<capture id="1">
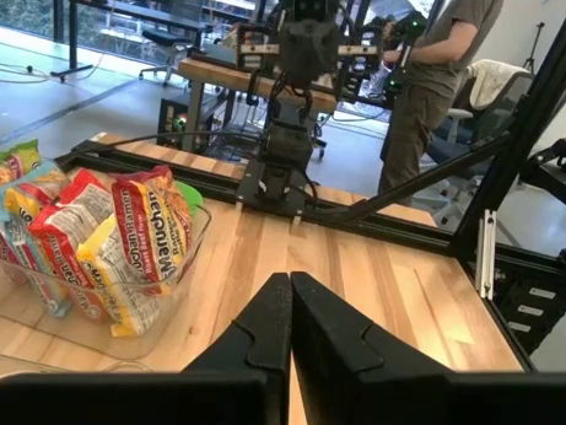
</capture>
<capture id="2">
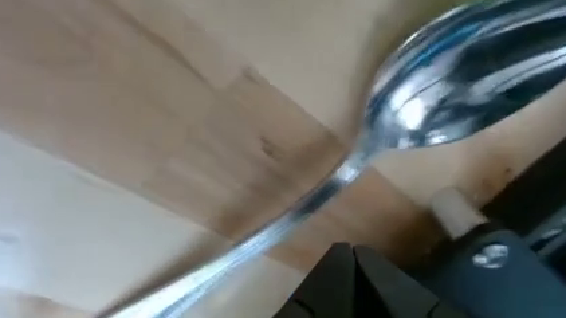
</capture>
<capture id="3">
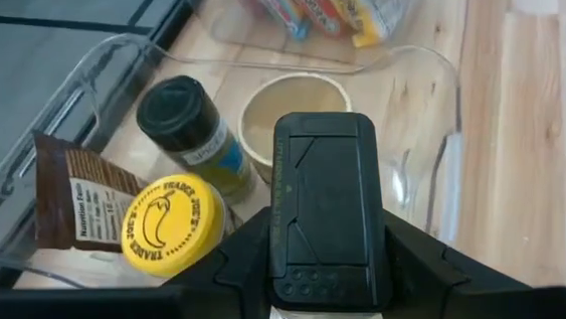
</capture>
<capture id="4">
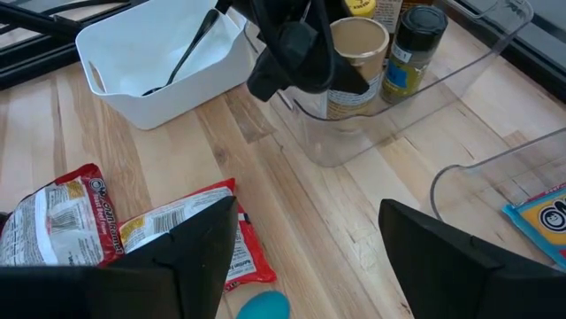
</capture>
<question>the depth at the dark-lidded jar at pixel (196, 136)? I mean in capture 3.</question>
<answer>I'd estimate 20 cm.</answer>
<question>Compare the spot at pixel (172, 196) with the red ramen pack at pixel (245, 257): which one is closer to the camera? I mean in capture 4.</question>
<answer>The red ramen pack at pixel (245, 257) is nearer.</answer>
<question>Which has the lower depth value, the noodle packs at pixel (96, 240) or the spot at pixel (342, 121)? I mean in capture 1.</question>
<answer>The noodle packs at pixel (96, 240) is closer to the camera.</answer>
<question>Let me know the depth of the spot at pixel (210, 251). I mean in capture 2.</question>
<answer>13 cm from the camera.</answer>
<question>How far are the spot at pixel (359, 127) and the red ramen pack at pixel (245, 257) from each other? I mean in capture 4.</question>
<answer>Close to 16 cm.</answer>
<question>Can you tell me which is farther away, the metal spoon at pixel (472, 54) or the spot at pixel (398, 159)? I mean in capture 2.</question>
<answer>That's the spot at pixel (398, 159).</answer>
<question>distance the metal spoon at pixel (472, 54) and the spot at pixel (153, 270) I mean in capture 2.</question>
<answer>Just about 10 cm.</answer>
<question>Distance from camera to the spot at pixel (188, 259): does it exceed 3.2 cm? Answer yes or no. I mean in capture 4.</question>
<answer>Yes</answer>
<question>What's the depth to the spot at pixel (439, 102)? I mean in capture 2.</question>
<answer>Somewhere near 10 cm.</answer>
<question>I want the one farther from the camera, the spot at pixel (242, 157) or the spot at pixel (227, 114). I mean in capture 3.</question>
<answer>The spot at pixel (227, 114) is further away.</answer>
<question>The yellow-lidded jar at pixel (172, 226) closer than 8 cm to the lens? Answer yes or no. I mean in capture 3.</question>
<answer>No</answer>
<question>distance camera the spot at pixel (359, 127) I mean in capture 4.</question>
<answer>That's 27 cm.</answer>
